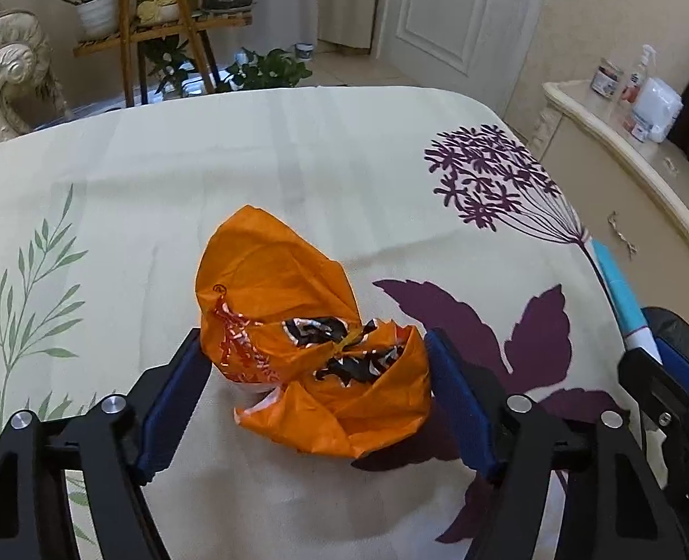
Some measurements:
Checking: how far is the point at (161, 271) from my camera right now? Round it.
around 6 in
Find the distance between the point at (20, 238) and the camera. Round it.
around 6 in
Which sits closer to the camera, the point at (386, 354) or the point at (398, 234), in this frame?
the point at (386, 354)
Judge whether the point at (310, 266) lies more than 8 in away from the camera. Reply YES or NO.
NO
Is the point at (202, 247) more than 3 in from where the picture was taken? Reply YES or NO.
YES
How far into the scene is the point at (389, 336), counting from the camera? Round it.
around 4 in
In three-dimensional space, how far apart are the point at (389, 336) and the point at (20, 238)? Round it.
around 9 in
